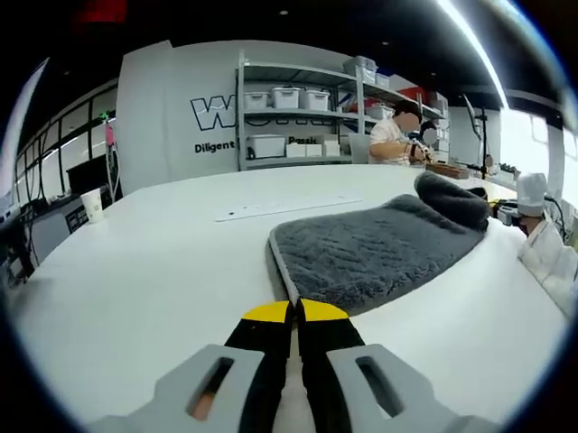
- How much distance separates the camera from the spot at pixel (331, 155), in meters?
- 2.499 meters.
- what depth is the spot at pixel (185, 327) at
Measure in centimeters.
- 10.9 centimeters.
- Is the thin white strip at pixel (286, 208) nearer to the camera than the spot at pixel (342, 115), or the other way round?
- The thin white strip at pixel (286, 208).
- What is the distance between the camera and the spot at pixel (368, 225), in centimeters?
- 22.1 centimeters.
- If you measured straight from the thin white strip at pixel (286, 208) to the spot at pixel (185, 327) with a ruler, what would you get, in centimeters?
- 26.9 centimeters.
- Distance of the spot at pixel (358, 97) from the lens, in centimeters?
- 204.0 centimeters.
